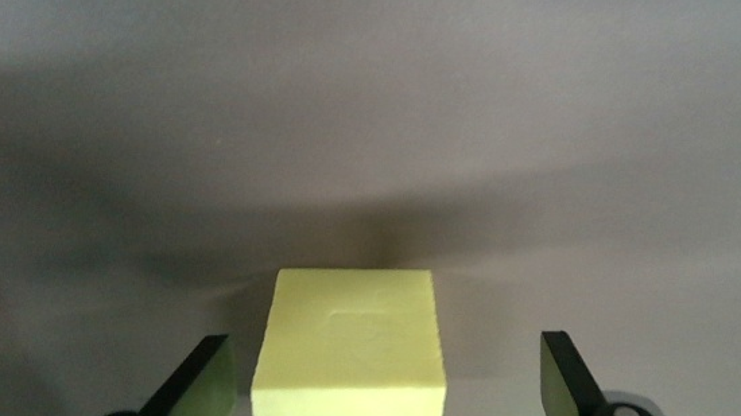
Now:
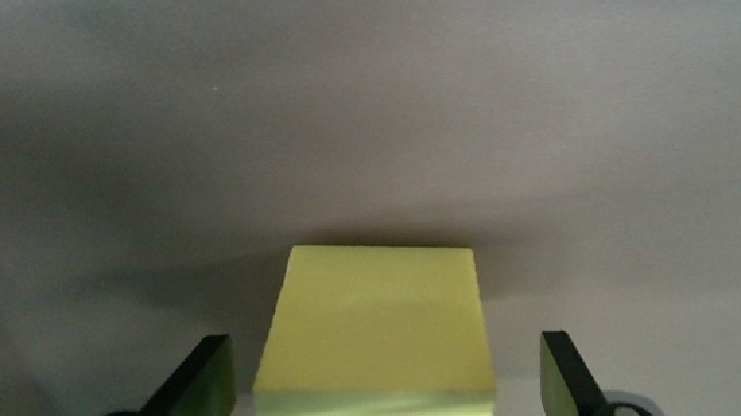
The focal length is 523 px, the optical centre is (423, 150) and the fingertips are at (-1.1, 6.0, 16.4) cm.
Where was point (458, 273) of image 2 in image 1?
[418, 291]
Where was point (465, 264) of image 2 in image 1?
[424, 283]
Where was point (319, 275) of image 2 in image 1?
[303, 293]
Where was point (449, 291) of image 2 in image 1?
[410, 305]
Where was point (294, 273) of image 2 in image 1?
[281, 293]
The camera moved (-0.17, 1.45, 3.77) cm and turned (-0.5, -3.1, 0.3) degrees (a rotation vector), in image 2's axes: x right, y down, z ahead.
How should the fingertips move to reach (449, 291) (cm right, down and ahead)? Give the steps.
In image 1: (410, 305)
Lens distortion: small
With the camera's turn undone = (410, 305) rotated by (0.5, 3.1, -0.3) degrees = (439, 300)
Disparity in x = 439 - 449 = -10 px
Pixels from centre = 439 - 423 = 16 px
Depth = (focal length * move right - pixels from centre * move ahead) / disparity = (523 * (-0.17) - 16 * 3.77) / (-10) = (-88.91 - 60.32) / (-10) = -149.23 / (-10) = 14.9 cm
Right of the camera = (x - centre x) * depth / focal length = (449 - 423) * 14.9 / 523 = 0.7 cm
Down from the camera = (y - centre y) * depth / focal length = (291 - 150) * 14.9 / 523 = 4.0 cm
From the fingertips = (right, down, depth) - fingertips = (0.7, 4.0, 14.9) - (-1.1, 6.0, 16.4) = (1.8, -2.0, -1.5) cm
Between the fingers? no
